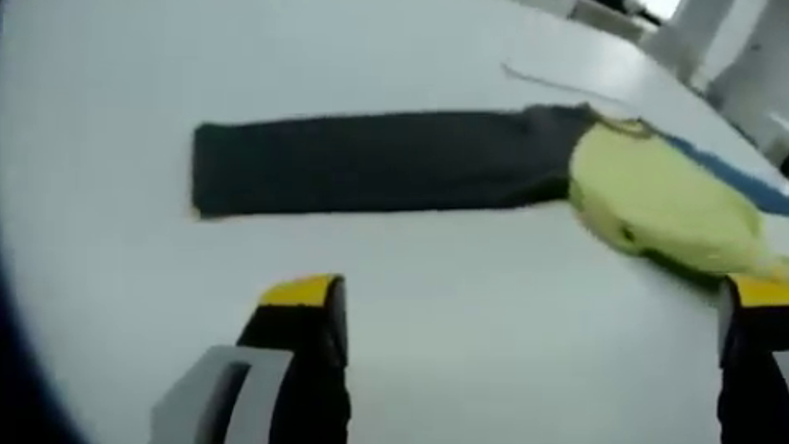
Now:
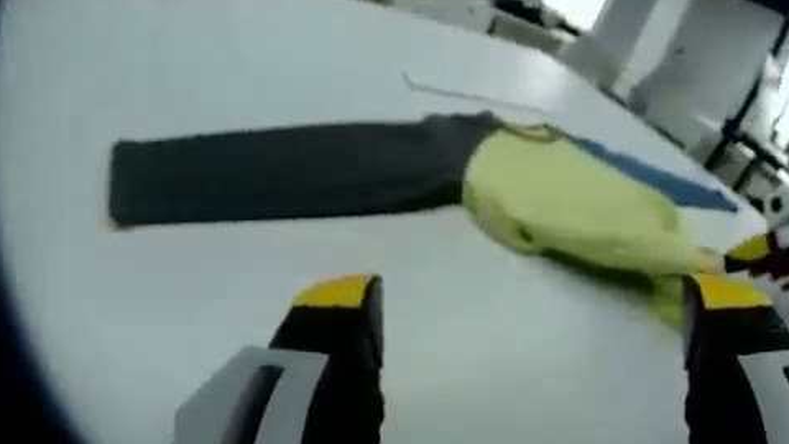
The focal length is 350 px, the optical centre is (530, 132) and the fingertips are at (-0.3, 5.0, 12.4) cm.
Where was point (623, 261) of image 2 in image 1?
[716, 266]
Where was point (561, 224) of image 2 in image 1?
[658, 225]
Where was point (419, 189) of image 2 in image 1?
[525, 184]
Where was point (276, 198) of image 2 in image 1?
[375, 189]
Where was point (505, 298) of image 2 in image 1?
[599, 295]
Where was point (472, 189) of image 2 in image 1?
[579, 186]
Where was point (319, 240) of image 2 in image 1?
[421, 235]
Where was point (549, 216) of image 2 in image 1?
[647, 216]
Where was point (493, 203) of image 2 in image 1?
[599, 200]
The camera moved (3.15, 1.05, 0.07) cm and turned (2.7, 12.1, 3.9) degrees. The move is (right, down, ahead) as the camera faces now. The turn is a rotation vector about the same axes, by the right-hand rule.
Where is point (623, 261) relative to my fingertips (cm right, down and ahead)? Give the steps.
Same point in image 1: (716, 266)
Lens distortion: too large to triangulate
Depth by eye ≈ 27.1 cm
Right of the camera ≈ 7.8 cm
Down from the camera ≈ 10.7 cm
Offset = (right, down, depth) - fingertips = (7.8, 10.7, 27.1) - (-0.3, 5.0, 12.4) = (8.1, 5.7, 14.7) cm
Between the fingers? no
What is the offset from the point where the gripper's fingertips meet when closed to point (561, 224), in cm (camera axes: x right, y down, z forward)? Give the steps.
Same point in image 1: (658, 225)
Lens distortion: too large to triangulate
Depth by eye ≈ 29.7 cm
Right of the camera ≈ 2.7 cm
Down from the camera ≈ 8.0 cm
Offset = (right, down, depth) - fingertips = (2.7, 8.0, 29.7) - (-0.3, 5.0, 12.4) = (3.0, 3.0, 17.3) cm
Between the fingers? no
